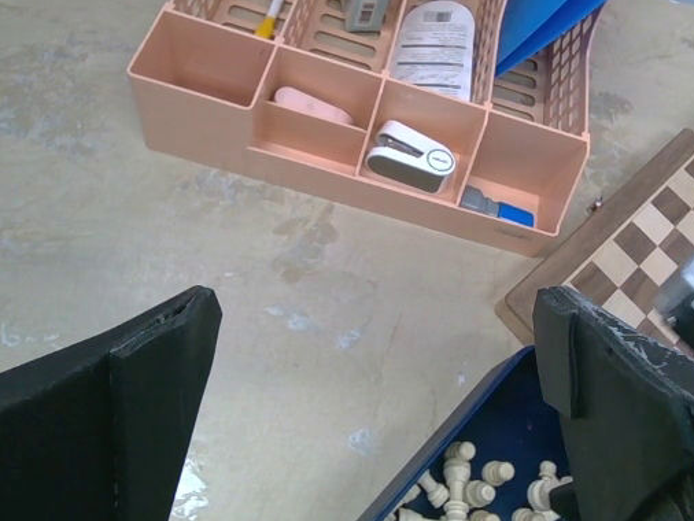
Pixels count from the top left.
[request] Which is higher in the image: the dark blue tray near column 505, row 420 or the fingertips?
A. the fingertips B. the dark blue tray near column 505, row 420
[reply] A.
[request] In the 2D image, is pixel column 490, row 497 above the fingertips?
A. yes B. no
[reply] B.
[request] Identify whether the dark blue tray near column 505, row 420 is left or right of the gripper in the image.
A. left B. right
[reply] B.
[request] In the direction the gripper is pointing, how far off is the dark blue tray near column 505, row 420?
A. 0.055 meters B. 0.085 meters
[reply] B.
